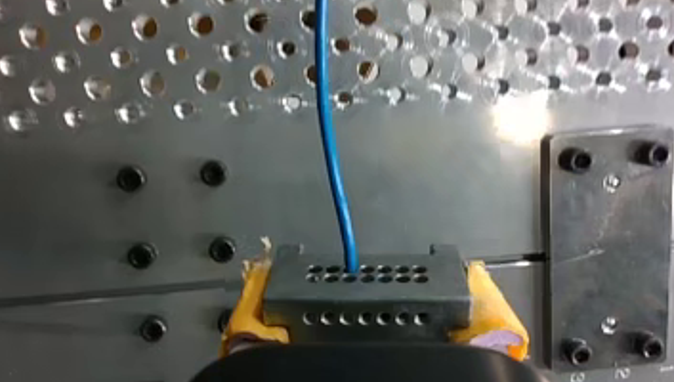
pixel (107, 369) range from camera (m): 0.23
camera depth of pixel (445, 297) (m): 0.11
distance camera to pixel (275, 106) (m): 0.22
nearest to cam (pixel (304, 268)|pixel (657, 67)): pixel (304, 268)
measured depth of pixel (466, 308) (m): 0.11
